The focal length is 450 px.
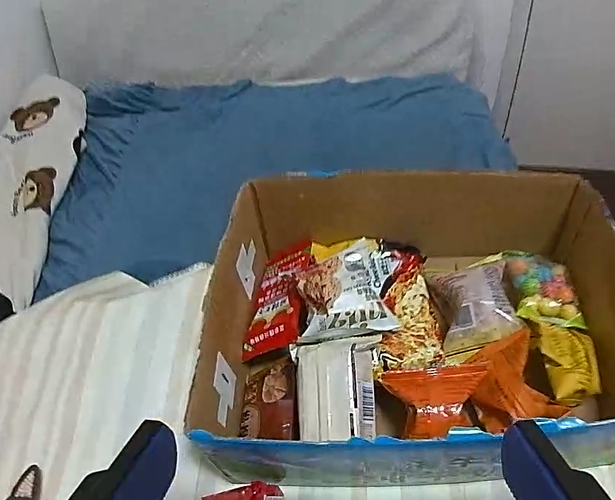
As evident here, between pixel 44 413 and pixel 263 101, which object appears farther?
pixel 263 101

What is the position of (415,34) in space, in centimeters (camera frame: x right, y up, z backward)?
(36.0, 75.5, -141.3)

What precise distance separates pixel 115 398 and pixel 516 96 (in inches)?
71.91

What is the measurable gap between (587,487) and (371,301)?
0.28m

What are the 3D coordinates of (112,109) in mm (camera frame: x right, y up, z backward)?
(-675, 498, -1413)

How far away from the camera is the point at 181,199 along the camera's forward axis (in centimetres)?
109.5

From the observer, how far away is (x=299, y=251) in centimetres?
45.2

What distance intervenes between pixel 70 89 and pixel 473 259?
4.485ft

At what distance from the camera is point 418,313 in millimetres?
378

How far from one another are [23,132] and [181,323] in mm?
1096

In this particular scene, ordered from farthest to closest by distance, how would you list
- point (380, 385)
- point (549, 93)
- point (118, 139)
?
1. point (549, 93)
2. point (118, 139)
3. point (380, 385)

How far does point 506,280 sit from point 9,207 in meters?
1.13

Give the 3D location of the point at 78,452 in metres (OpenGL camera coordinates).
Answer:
(-0.198, -0.165, -0.320)

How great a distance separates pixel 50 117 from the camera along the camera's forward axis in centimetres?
115.6

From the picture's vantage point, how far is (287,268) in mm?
437

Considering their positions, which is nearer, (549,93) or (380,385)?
(380,385)

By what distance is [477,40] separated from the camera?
146.1cm

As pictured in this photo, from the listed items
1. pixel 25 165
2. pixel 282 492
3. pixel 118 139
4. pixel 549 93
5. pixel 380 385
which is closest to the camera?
pixel 282 492

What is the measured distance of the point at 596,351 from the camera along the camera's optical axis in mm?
340

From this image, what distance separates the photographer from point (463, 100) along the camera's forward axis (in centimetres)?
132.6

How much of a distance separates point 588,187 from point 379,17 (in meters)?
1.25

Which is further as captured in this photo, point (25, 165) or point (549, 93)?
point (549, 93)

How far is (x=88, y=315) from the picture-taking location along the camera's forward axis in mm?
409
